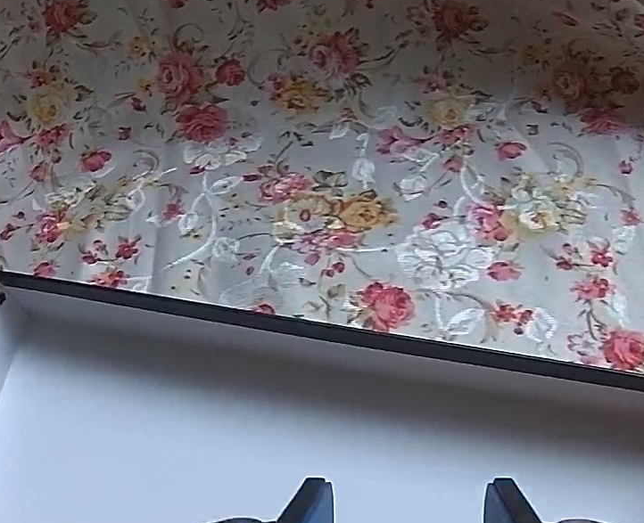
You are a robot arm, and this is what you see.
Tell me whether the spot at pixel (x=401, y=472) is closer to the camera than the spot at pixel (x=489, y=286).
Yes.

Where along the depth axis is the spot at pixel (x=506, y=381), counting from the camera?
24.6 cm.

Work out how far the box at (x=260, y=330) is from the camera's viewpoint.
26.1 cm.

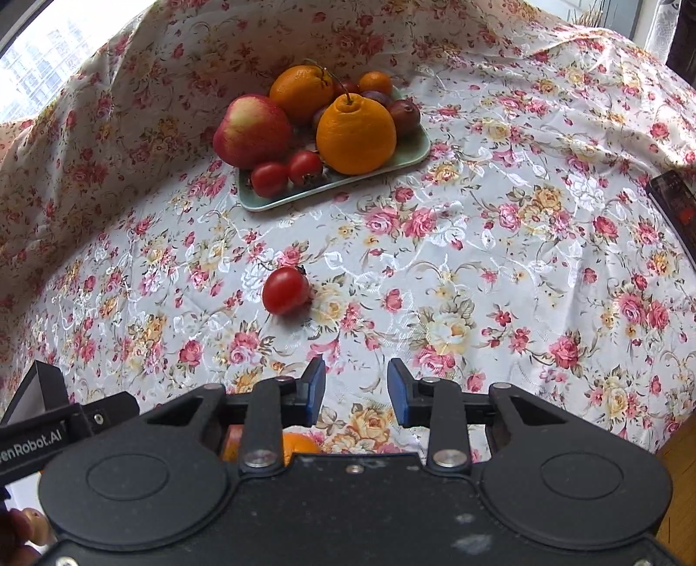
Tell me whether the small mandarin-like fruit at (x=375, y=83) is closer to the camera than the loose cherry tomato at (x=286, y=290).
No.

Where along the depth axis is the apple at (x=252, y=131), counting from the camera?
24.6 cm.

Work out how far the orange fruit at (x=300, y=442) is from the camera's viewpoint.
18.3 cm.

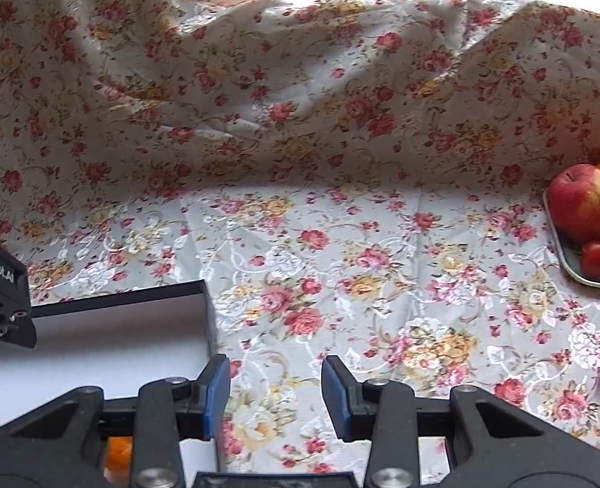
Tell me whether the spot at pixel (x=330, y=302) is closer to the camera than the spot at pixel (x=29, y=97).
Yes.

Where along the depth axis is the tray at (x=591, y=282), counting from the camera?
28.8 cm.

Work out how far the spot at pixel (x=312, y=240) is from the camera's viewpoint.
35.8 cm.

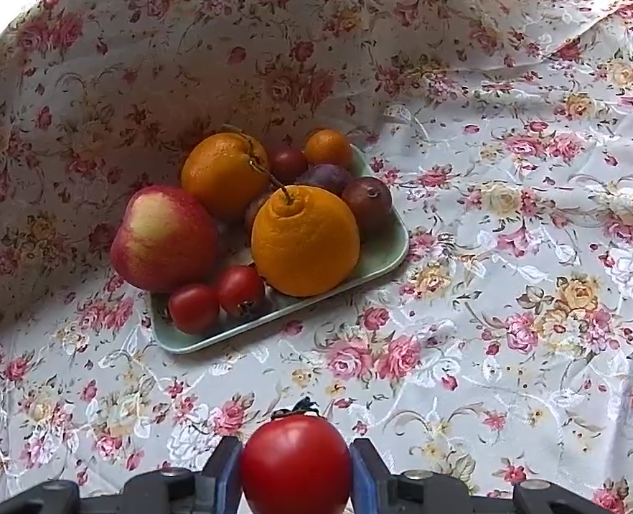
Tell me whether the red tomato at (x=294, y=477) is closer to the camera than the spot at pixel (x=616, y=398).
Yes.

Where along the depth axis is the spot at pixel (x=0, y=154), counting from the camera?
36.2 cm.

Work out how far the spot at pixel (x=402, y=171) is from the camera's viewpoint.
40.6 cm.

